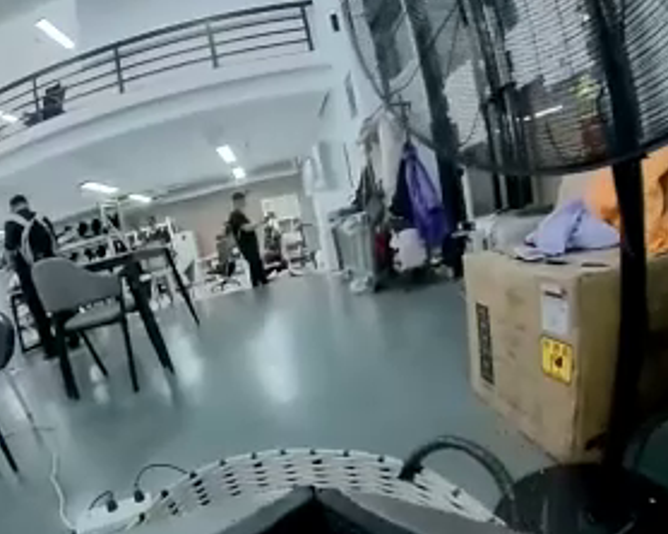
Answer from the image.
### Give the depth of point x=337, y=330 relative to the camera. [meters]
2.2 m

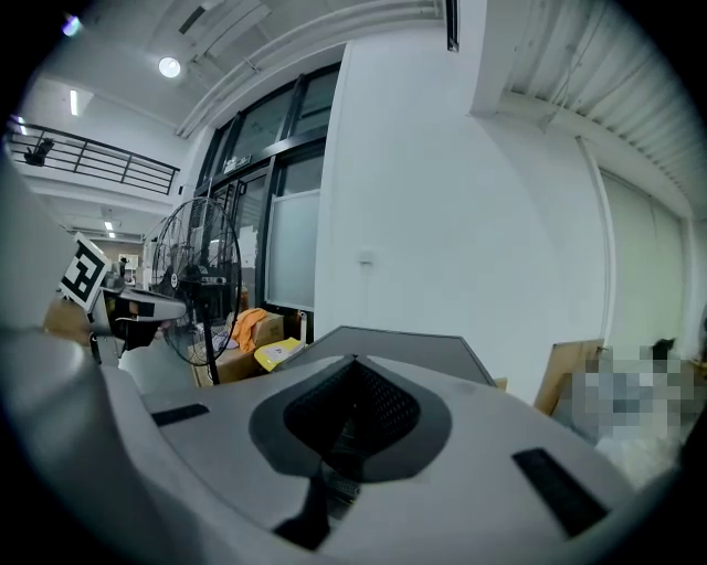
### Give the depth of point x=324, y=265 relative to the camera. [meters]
1.2 m

